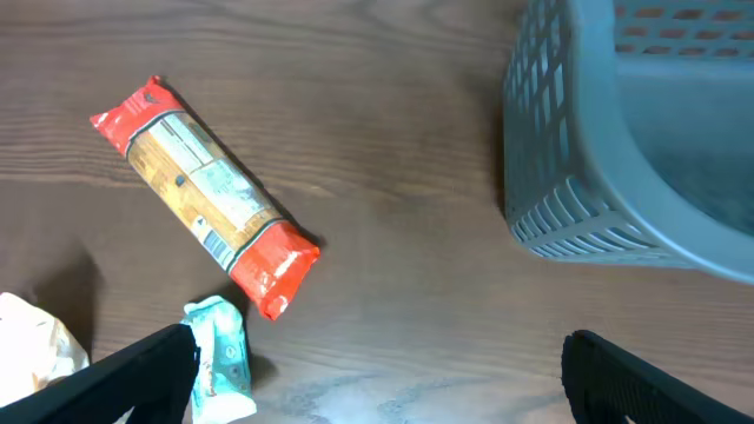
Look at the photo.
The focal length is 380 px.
Which side of the red-ended packet seen at 257,246 do I nudge, right or left, so it ends up closer to the middle of the image?
=> Left.
If this picture were projected onto a translucent screen, which side would the teal pack be on for someone watching from behind it: left or right?
=> Right.
Relative to the red-ended packet seen at 257,246, is a rightward gripper move in the camera view a move away from or toward it?
=> Away from.
As the wrist camera sees it, which direction, left or right, takes the gripper away from contact with the teal pack?
=> Right.
